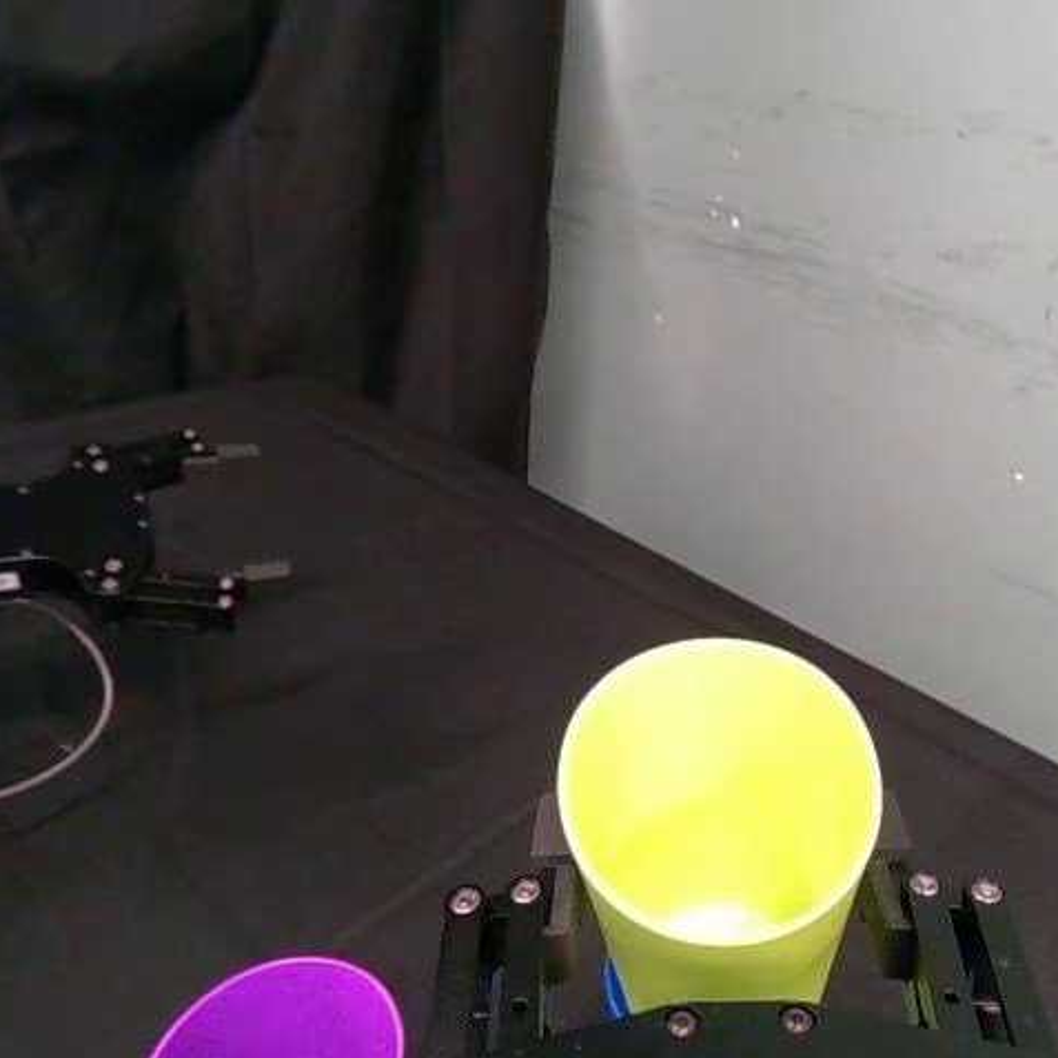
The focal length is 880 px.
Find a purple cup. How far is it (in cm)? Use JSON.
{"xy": [293, 1010], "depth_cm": 25.2}
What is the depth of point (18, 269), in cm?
66.8
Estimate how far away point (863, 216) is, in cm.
72.0
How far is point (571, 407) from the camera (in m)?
1.04
